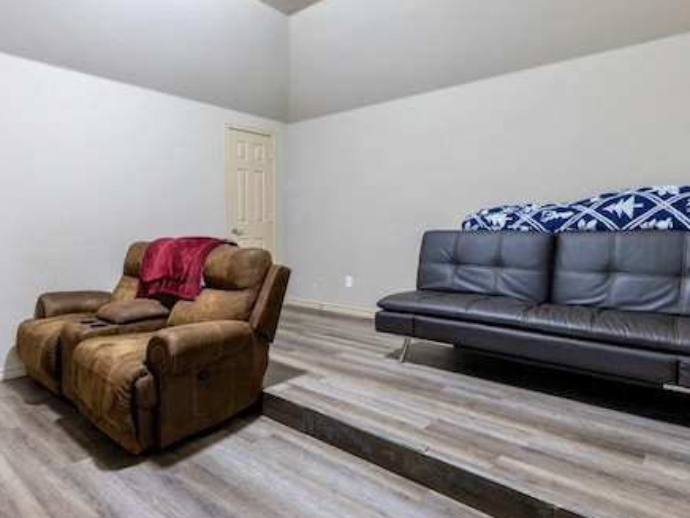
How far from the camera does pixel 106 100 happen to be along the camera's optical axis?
3216 millimetres

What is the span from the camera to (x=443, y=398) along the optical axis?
244 centimetres

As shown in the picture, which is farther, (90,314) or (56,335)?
(90,314)

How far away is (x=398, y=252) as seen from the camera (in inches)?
169

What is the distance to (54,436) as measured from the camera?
6.65ft

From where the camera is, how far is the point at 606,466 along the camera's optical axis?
1815 millimetres

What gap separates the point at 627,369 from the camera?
2209 millimetres

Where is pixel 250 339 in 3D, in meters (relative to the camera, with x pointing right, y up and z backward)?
(-0.53, -0.44, -2.26)

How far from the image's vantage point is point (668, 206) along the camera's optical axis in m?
2.82

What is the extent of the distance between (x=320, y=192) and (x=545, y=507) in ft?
12.6

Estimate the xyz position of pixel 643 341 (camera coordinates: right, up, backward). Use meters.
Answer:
(1.40, -0.39, -2.17)

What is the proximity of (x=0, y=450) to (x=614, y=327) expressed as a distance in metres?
3.09

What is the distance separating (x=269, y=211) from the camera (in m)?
4.92

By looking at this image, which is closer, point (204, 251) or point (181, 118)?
point (204, 251)

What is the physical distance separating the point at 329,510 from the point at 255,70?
3833 millimetres

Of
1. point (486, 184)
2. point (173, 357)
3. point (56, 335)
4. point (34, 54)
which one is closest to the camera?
point (173, 357)

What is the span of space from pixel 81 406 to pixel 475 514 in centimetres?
191

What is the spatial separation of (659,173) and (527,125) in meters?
0.94

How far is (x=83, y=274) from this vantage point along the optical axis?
317 cm

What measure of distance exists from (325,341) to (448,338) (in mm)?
1150

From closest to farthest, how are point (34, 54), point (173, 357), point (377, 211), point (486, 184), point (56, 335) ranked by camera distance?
point (173, 357) < point (56, 335) < point (34, 54) < point (486, 184) < point (377, 211)

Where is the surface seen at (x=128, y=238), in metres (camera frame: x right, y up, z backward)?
(-1.93, 0.19, -3.48)

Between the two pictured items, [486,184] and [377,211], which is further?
[377,211]
